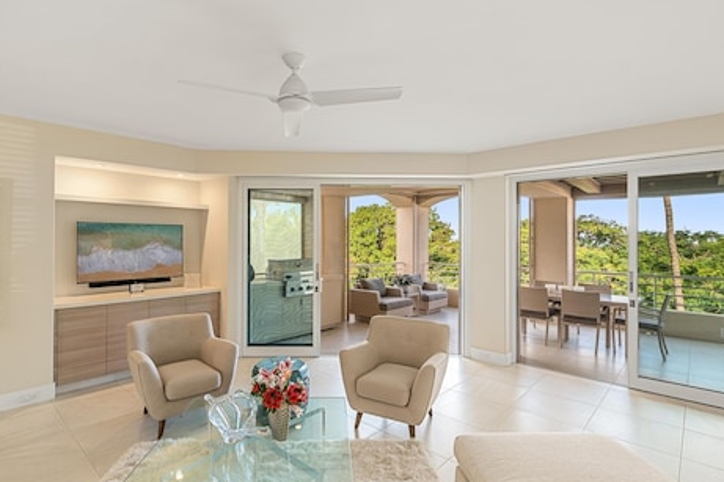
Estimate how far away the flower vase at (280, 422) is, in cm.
237.7
